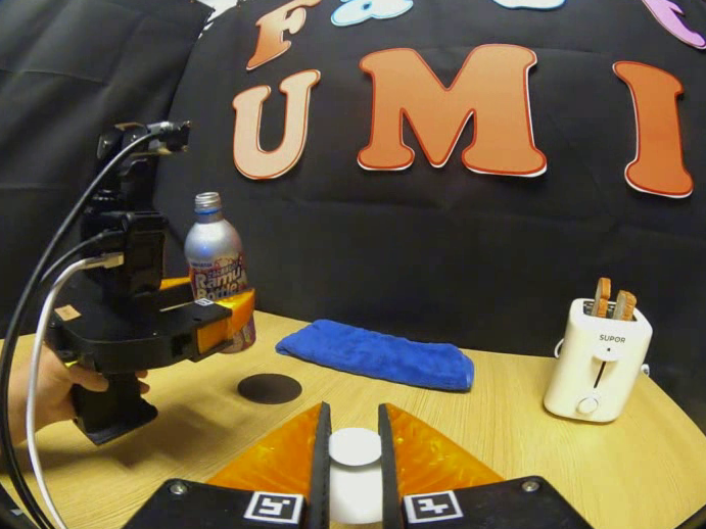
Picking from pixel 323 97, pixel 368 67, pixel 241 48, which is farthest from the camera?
pixel 241 48

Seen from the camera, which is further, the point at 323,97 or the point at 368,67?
the point at 323,97

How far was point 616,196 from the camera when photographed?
0.405 meters

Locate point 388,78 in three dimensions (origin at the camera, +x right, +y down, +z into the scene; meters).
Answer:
(0.076, -0.444, 0.579)

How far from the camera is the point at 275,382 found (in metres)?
0.470

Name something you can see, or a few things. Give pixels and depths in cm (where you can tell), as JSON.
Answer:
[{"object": "teacup lid", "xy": [356, 446]}, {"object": "dark round coaster", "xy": [269, 388], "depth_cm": 45.1}, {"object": "white teacup", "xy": [356, 496]}, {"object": "folded blue cloth", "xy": [378, 353], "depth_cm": 56.7}, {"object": "table", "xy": [511, 440], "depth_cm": 31.1}, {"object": "white toaster", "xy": [598, 358], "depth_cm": 29.4}]

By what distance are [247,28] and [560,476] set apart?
1442 mm

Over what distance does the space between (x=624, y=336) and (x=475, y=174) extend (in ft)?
1.293

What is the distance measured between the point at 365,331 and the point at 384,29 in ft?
2.582

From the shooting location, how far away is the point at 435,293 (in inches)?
24.48

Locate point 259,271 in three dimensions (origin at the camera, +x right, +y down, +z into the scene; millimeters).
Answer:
(-246, 20, 828)

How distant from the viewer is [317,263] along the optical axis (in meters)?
0.741

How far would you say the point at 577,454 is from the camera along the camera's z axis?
24.7 centimetres

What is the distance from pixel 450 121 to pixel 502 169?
0.142 meters

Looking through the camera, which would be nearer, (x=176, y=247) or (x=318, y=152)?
(x=318, y=152)

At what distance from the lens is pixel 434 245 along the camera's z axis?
1.979ft

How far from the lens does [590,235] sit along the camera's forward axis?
45.0 cm

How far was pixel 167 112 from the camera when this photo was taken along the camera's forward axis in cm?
94.2
